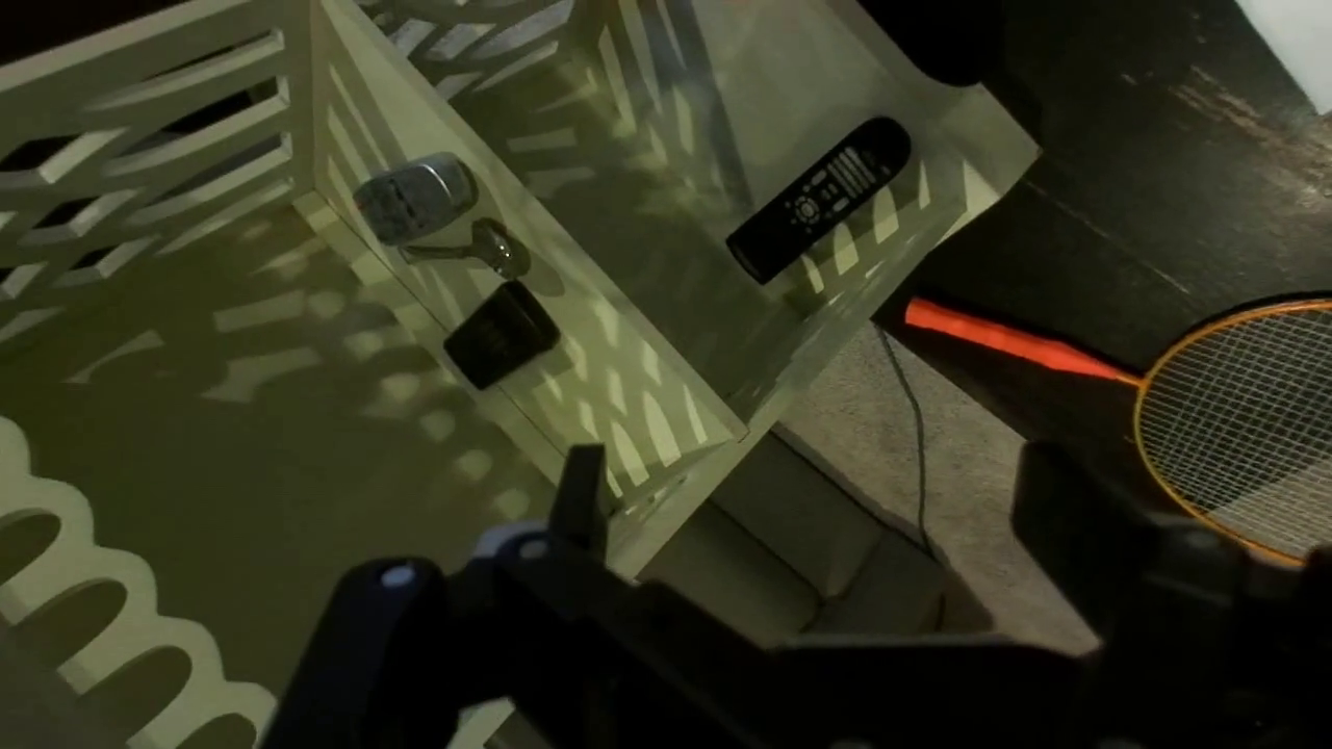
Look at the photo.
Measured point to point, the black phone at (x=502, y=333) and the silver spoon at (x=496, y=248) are 7.0 cm apart.
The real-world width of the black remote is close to 5.3 cm.
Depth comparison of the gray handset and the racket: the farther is the racket.
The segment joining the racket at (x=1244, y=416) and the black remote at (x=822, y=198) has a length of 41.4 cm.
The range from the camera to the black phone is 52.8 cm.
